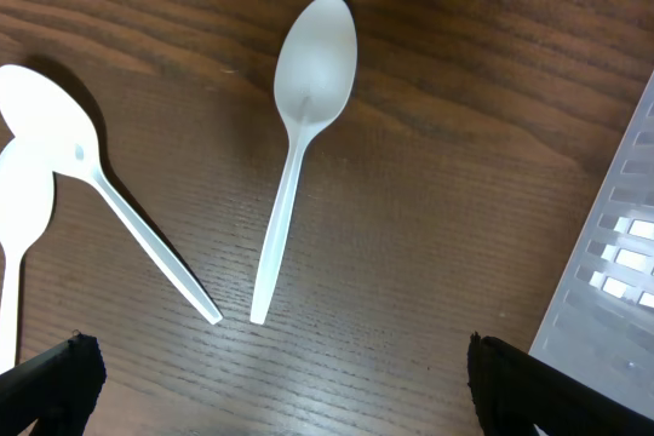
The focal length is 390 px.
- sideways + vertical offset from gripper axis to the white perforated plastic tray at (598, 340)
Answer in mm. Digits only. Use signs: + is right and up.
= (144, -54)
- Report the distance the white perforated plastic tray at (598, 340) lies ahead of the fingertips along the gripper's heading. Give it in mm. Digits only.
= 63
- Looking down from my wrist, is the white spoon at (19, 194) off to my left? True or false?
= true
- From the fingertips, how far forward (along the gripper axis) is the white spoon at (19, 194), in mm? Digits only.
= 127
